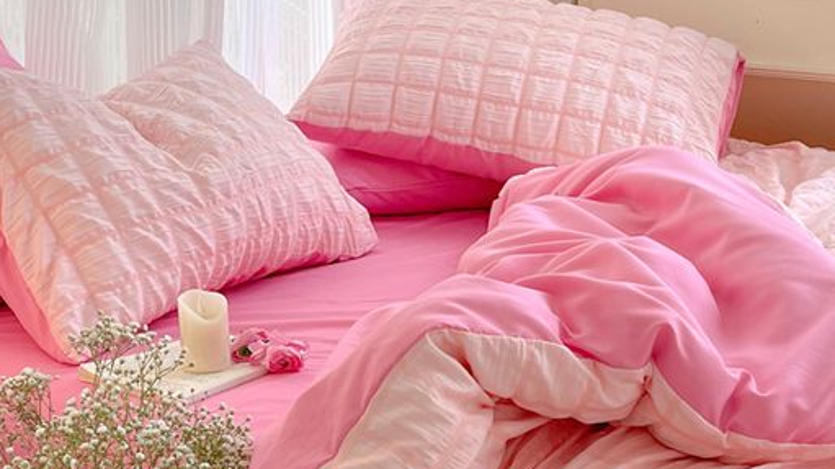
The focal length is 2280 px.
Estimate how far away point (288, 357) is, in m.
2.783
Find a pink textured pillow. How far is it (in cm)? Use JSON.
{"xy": [515, 82], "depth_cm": 333.6}
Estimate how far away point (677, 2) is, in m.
4.042
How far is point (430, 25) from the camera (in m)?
3.404
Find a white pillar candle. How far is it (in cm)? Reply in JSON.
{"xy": [205, 329], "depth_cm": 274.5}
